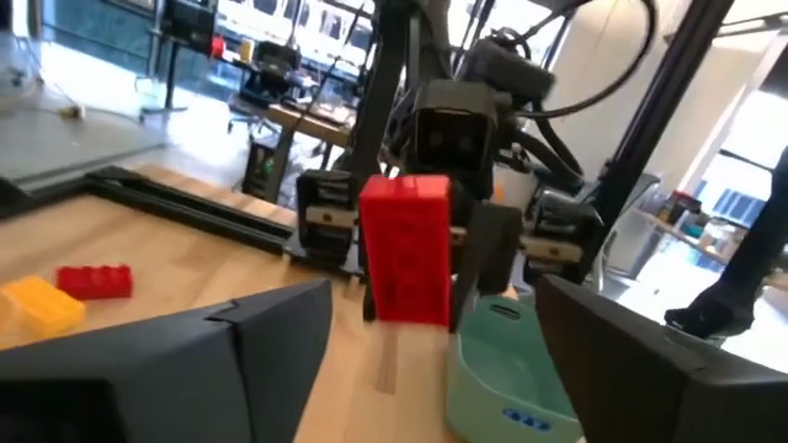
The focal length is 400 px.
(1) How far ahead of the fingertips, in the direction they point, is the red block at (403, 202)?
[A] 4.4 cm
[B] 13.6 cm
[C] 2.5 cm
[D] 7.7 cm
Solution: A
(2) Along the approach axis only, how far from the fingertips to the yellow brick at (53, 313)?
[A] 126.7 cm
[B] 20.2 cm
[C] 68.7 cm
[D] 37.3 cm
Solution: B
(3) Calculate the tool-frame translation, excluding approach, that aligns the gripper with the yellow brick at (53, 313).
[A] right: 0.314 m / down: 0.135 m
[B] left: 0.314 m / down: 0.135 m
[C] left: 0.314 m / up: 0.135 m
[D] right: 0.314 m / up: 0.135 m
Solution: B
